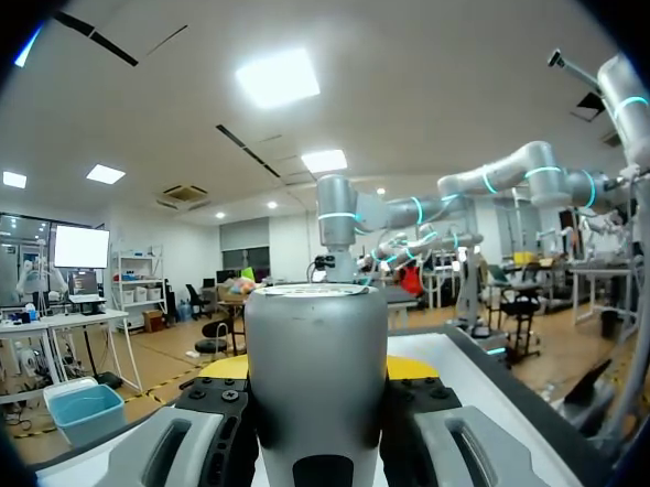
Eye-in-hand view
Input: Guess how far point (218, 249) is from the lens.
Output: 5.86 m
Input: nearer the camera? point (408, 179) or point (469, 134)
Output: point (469, 134)
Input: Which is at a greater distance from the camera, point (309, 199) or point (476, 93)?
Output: point (309, 199)
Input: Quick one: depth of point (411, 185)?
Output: 4.26 m
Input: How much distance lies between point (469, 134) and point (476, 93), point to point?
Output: 0.92 m
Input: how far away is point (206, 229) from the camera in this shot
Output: 5.56 m
